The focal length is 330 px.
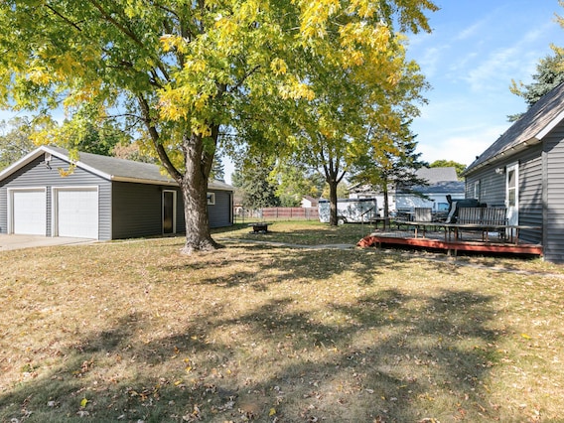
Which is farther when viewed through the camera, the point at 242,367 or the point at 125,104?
the point at 125,104

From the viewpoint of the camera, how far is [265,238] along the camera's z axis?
14202mm

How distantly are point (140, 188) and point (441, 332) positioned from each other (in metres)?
14.6

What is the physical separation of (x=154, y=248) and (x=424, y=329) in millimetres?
8923

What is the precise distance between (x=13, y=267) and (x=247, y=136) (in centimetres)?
709

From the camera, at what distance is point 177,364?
3.62 metres

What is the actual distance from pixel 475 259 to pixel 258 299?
6605 mm

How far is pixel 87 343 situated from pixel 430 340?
4.30 m

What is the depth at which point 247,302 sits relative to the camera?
553 cm

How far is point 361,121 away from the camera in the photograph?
31.5 ft

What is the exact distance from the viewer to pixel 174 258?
893cm

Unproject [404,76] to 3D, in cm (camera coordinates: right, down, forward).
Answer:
(739, -814, 2026)

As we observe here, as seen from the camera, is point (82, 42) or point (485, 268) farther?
point (485, 268)

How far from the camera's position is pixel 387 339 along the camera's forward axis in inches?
167

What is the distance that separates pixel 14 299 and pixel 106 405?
396 centimetres

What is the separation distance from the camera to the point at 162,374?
3.43 meters

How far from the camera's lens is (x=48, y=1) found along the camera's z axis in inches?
237

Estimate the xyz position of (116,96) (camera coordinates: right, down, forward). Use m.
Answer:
(-4.50, -3.12, 8.82)

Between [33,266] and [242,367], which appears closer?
[242,367]

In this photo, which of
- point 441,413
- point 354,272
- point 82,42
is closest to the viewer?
point 441,413

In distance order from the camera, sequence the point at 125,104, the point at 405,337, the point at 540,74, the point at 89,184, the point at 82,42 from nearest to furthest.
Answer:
1. the point at 405,337
2. the point at 82,42
3. the point at 125,104
4. the point at 89,184
5. the point at 540,74

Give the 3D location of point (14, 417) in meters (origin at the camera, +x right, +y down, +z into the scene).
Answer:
(-2.29, 1.76, 2.74)

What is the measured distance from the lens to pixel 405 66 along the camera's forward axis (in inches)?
757
